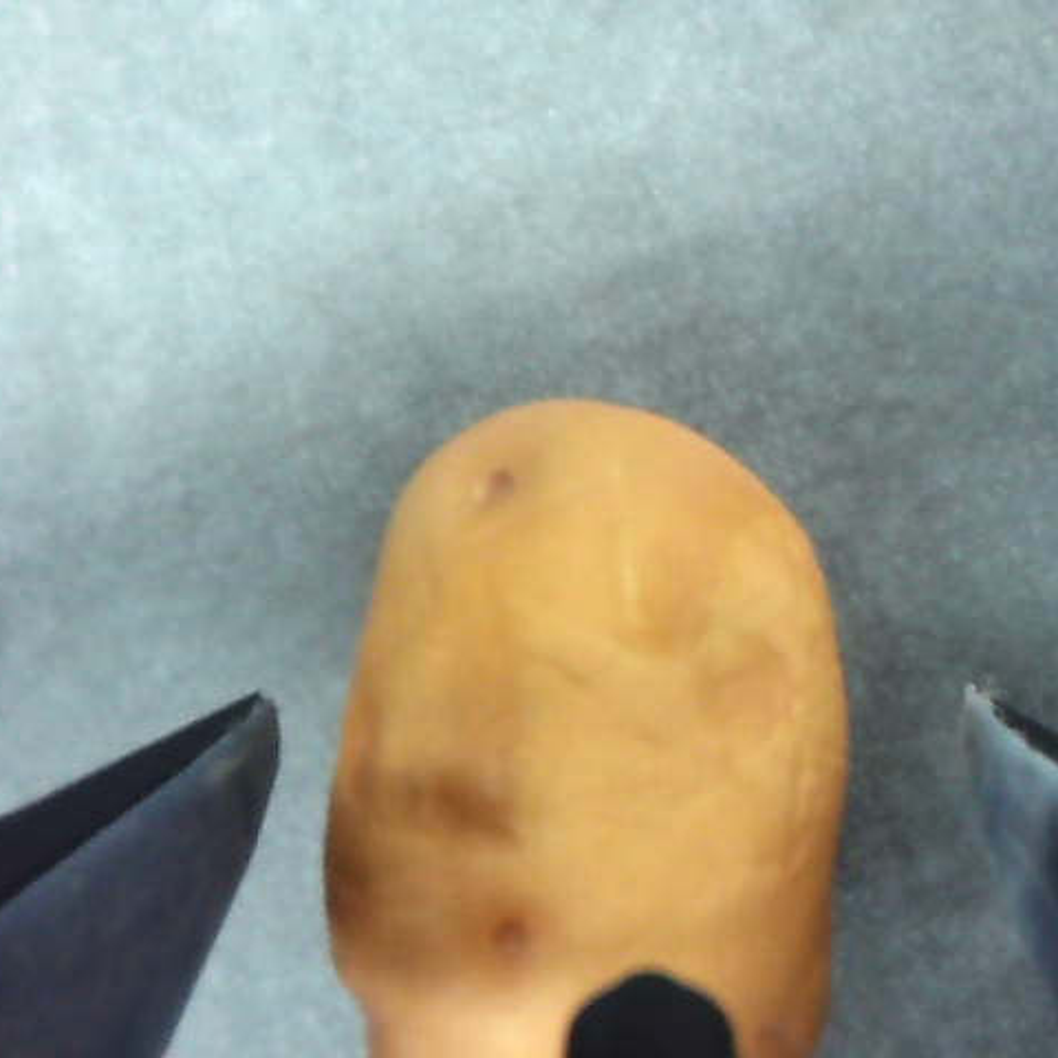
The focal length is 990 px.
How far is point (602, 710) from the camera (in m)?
0.096
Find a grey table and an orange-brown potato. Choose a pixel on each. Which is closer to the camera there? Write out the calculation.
Grey table: at (179, 265), depth: about 16.9 cm
Orange-brown potato: at (600, 728), depth: about 9.6 cm
Depths: 9.6 < 16.9
Closer to the camera: orange-brown potato
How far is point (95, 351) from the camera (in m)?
0.169
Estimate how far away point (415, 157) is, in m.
0.167
